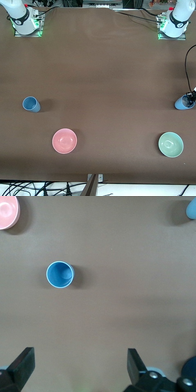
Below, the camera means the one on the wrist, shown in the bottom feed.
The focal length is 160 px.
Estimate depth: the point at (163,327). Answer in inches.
24 inches
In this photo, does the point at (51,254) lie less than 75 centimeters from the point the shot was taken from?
Yes
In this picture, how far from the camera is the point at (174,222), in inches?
21 inches
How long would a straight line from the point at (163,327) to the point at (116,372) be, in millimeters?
264 millimeters
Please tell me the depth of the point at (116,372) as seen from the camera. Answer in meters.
0.65 meters
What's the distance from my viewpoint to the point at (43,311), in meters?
0.59 meters
